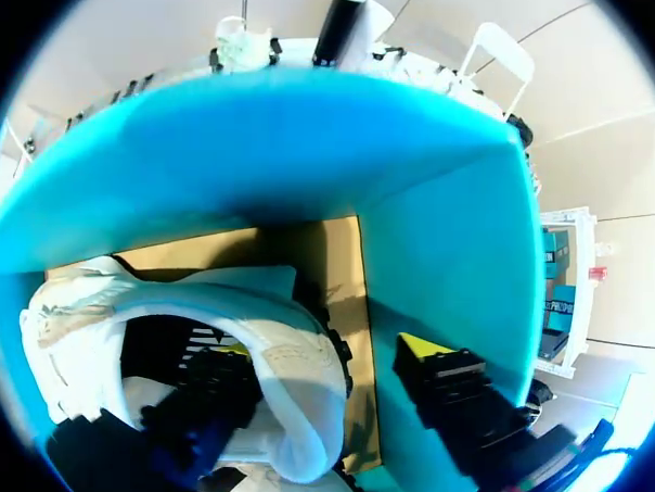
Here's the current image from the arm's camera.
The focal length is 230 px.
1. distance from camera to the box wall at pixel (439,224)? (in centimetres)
About 8.8 centimetres.
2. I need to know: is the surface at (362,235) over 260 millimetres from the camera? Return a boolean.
False
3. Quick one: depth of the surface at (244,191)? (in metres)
About 0.074 metres.
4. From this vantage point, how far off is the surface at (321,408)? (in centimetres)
About 6.1 centimetres.
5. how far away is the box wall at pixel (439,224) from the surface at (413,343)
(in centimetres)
About 5.1 centimetres.
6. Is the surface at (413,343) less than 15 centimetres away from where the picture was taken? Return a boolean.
True
